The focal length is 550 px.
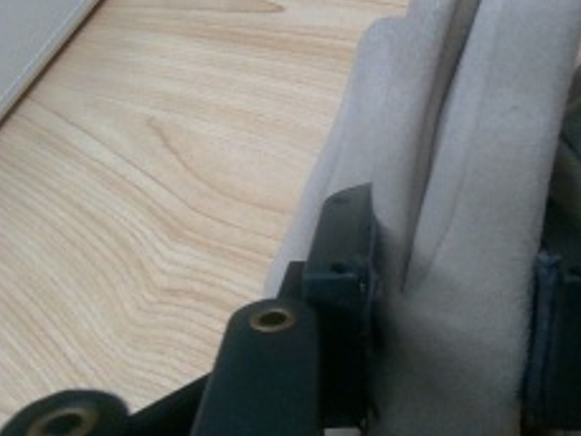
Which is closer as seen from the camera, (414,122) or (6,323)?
(414,122)

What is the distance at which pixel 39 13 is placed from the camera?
246mm

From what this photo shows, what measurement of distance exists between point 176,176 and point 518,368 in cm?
13.5

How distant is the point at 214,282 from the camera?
15.9 centimetres

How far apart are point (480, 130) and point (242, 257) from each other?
9.4 cm

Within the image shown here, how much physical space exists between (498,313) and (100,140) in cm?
17.4

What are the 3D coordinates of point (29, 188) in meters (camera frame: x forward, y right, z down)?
(0.220, -0.094, -0.011)

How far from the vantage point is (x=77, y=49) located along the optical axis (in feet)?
0.832

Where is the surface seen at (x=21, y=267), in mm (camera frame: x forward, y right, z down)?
(200, -88, 16)

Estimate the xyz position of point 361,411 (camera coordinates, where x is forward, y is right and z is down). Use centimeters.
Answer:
(8.1, 1.1, 2.9)

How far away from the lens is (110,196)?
7.74 inches

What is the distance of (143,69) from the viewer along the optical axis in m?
0.224

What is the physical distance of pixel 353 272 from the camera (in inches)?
2.99

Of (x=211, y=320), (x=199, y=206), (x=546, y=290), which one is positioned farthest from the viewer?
(x=199, y=206)

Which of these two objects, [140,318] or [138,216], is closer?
[140,318]

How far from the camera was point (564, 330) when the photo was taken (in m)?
0.070

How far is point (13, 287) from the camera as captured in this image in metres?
0.197

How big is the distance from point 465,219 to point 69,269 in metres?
0.146

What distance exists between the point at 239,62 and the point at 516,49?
138mm

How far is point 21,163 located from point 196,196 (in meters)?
0.092

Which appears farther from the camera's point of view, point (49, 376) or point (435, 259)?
point (49, 376)

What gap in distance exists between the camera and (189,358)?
15.1 centimetres

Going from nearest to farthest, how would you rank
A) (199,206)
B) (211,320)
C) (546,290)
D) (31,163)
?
(546,290), (211,320), (199,206), (31,163)
